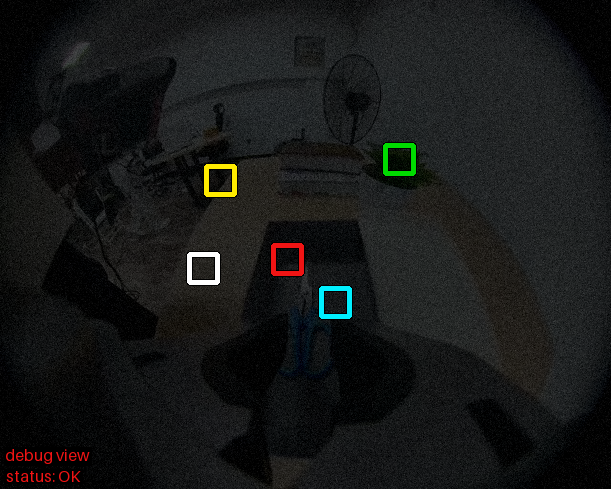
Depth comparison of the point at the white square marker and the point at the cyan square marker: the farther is the point at the white square marker.
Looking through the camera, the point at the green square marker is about 17.7 cm away.
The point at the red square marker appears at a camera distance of 22.3 cm.
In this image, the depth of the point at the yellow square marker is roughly 153.5 cm.
